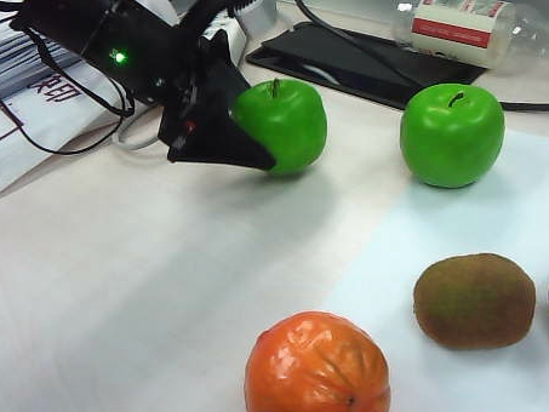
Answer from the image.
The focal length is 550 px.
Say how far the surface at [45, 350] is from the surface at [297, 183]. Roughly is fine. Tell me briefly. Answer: About 9 inches.
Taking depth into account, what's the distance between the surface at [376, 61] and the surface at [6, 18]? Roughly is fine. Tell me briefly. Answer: About 17 inches, straight-line.
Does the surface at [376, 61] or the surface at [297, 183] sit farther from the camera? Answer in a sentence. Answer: That's the surface at [376, 61].
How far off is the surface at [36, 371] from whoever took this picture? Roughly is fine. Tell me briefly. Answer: Estimated at 15 inches.
